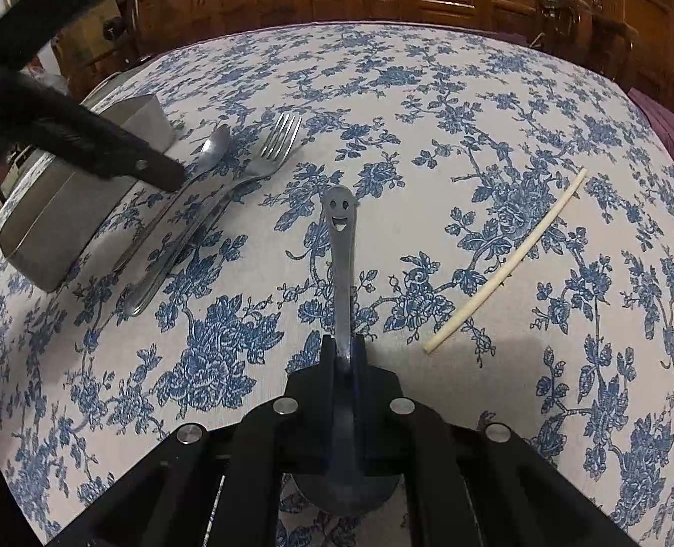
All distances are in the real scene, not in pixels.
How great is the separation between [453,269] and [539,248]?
5.6 centimetres

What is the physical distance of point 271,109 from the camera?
25.9cm

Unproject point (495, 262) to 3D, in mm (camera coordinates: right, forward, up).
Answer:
(82, 145, 5)

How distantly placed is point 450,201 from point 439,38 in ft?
1.283

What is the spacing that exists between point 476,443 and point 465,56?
43.5 centimetres

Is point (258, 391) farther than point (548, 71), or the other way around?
point (548, 71)

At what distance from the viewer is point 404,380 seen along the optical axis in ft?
0.395

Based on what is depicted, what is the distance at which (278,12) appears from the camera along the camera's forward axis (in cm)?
94.6

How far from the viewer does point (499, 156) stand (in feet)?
0.620

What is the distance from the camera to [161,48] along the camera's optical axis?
4.010 ft

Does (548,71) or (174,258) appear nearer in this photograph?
(174,258)

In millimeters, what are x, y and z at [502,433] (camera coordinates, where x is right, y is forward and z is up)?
(42, 63, -41)

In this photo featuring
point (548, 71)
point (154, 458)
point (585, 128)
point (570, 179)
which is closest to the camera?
point (154, 458)

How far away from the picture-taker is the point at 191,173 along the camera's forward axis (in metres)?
0.222

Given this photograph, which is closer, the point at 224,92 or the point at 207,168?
the point at 207,168

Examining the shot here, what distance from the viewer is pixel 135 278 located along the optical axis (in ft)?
0.556

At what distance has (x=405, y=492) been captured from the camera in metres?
0.095

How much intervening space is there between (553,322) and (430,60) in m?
0.340

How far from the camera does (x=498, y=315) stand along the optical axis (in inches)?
5.10

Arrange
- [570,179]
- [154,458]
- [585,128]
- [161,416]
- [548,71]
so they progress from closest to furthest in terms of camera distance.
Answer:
1. [154,458]
2. [161,416]
3. [570,179]
4. [585,128]
5. [548,71]

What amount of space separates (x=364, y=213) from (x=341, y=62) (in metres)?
0.270

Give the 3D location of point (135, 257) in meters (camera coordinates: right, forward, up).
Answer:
(-0.139, 0.180, 0.011)

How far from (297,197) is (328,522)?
173 millimetres
